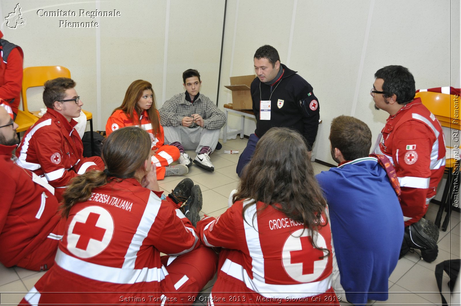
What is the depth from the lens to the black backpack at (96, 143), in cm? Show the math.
Opposite edges: (89, 131), (88, 157)
Actual span across the view ≈ 29.1 cm
Apparent span = √((89 − 88)² + (157 − 131)²) = 26 px
Focal length ≈ 330 px
Distance = focal length × actual span / apparent span = 330 × 29.1 / 26 = 369.3 cm
